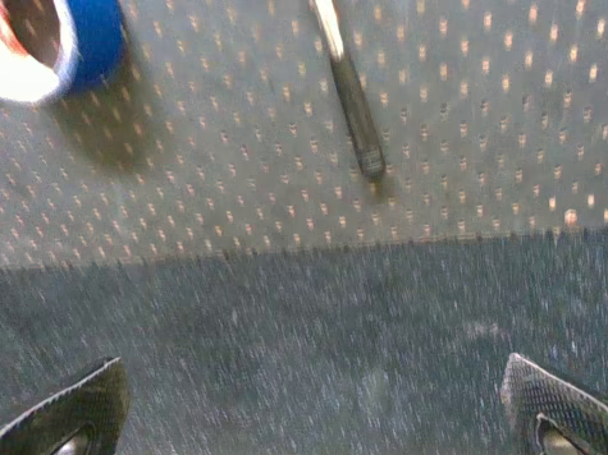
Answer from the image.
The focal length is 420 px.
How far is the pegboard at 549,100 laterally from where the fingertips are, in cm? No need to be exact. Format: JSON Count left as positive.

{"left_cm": -15}

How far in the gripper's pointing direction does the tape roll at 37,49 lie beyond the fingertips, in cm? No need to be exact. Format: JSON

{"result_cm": 24}

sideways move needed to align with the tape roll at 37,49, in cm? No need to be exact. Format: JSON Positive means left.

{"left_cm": 20}

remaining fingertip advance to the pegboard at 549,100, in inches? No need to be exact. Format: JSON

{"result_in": 8}

